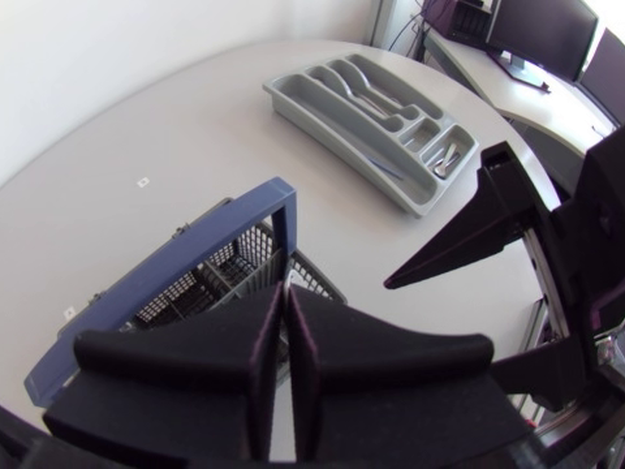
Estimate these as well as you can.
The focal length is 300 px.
Measured point to point, the grey organizer @ (380, 111) and the spot at (436, 113) are 12 cm apart.
The depth of the grey organizer @ (380, 111) is 56 cm.
Seen from the camera, the spot at (436, 113) lies at a depth of 55 cm.
The camera is separated from the spot at (505, 254) by 43 cm.
For the spot at (117, 241) versus the spot at (51, 142), the deeper object is the spot at (51, 142).
